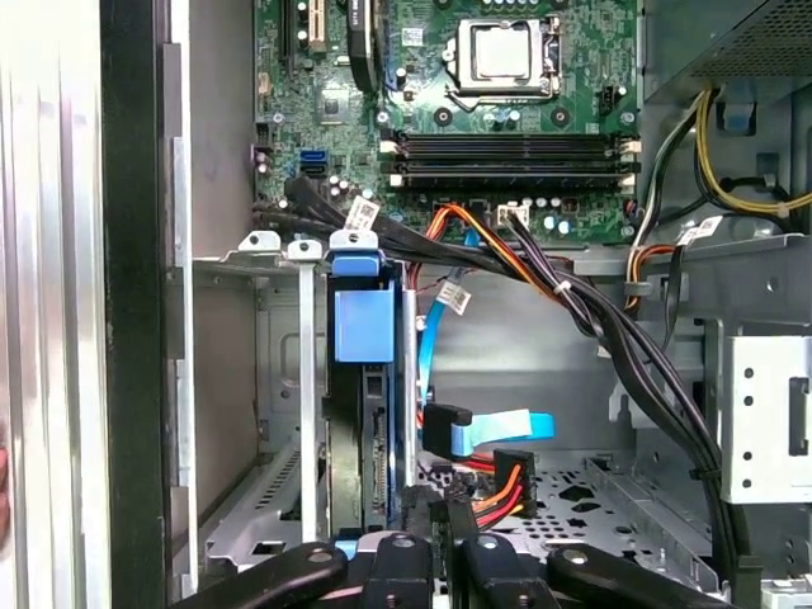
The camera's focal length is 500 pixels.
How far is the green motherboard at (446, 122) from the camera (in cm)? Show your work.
True span ≈ 24.2 cm
Edge pixels: (256, 122), (636, 122)
Span in pixels = 636 − 256 = 380 px
Depth = focal length × true span / span in pixels = 500 × 24.2 / 380 = 31.8 cm
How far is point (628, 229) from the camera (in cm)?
32.0
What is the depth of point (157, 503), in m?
0.17
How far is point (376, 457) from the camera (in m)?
0.19
